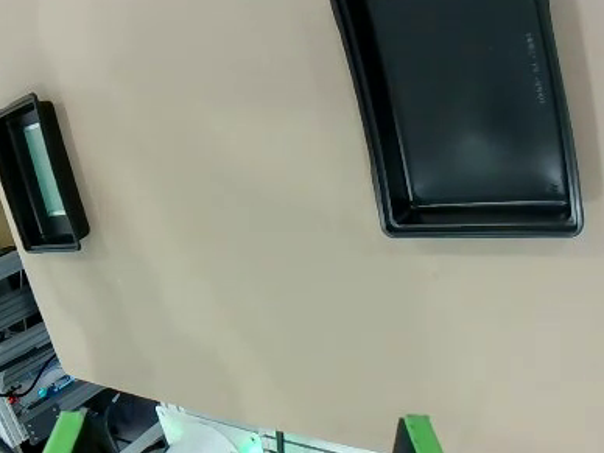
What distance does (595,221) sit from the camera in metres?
0.329

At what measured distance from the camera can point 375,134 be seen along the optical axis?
1.206 ft

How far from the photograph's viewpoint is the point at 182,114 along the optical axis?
0.489 metres

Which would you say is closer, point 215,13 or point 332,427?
point 215,13

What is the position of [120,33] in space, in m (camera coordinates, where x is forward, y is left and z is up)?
(0.495, 0.169, 0.189)

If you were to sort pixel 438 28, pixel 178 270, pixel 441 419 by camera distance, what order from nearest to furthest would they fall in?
pixel 438 28 → pixel 441 419 → pixel 178 270

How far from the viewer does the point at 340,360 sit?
0.484 metres

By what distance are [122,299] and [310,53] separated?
1.278ft

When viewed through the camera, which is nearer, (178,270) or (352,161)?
(352,161)

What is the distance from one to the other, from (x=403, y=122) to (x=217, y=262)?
237mm

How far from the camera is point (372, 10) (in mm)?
361

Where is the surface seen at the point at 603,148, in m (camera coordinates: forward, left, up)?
(0.312, -0.189, 0.051)

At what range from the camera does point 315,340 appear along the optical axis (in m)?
0.493

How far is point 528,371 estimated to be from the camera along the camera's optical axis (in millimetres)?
387

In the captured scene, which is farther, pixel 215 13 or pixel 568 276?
pixel 215 13

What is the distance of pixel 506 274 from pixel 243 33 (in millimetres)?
270

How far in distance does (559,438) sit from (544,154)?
0.721 ft

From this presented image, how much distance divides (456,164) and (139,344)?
0.455 meters

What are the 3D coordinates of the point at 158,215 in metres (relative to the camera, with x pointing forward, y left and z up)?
(0.552, 0.146, 0.012)

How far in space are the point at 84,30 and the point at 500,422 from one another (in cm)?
53.5

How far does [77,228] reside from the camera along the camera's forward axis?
1.985 feet

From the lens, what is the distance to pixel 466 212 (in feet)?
1.208

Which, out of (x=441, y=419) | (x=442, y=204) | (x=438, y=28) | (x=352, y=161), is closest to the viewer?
(x=438, y=28)
